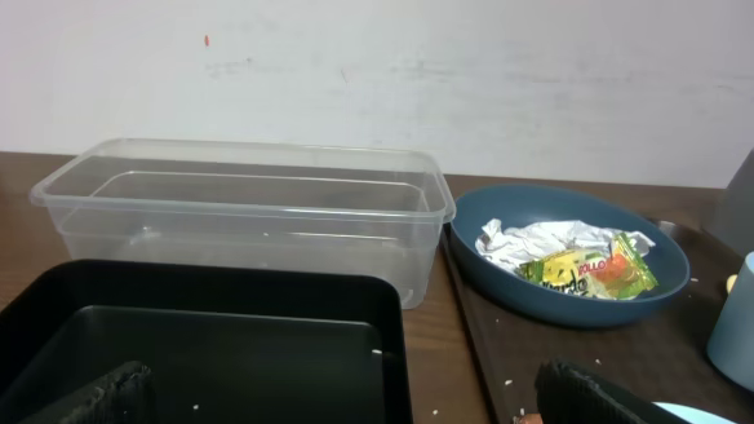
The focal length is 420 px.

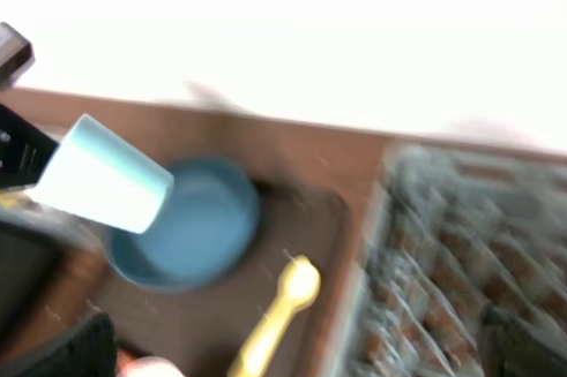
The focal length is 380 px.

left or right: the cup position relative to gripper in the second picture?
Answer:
left
